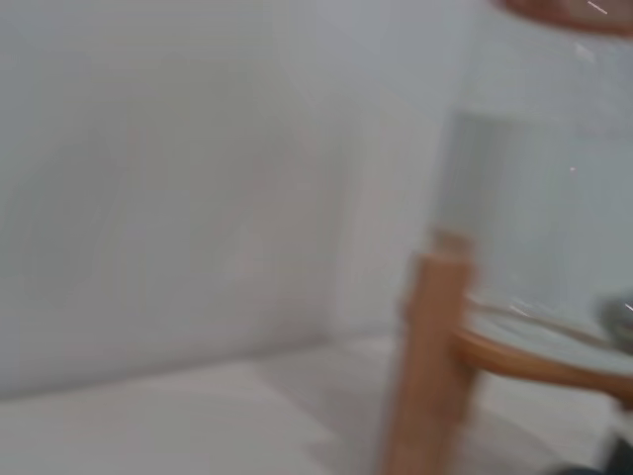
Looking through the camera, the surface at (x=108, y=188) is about 38.6 cm away.
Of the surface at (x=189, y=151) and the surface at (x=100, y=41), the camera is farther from the surface at (x=189, y=151).
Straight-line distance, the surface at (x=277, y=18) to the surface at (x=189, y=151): 11.5 cm.
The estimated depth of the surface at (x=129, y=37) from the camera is 36.5 cm.
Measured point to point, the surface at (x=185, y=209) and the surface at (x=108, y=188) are 6.0 cm apart.
